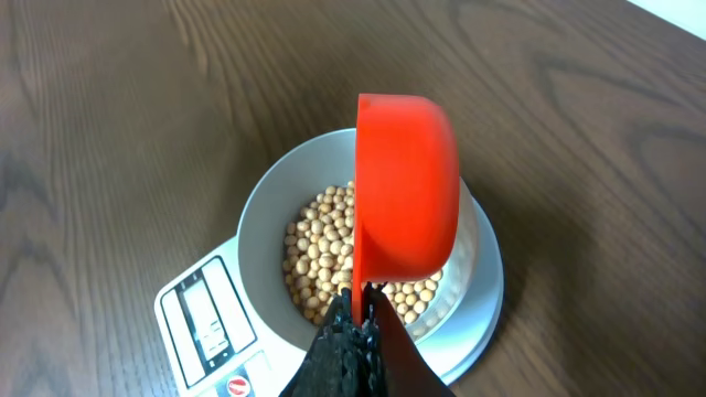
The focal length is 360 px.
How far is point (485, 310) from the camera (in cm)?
19.0
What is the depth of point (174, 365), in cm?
23.2
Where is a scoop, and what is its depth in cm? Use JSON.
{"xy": [405, 142], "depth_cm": 9.5}
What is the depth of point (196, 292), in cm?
24.8
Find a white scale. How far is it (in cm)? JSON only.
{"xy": [232, 360], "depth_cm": 22.3}
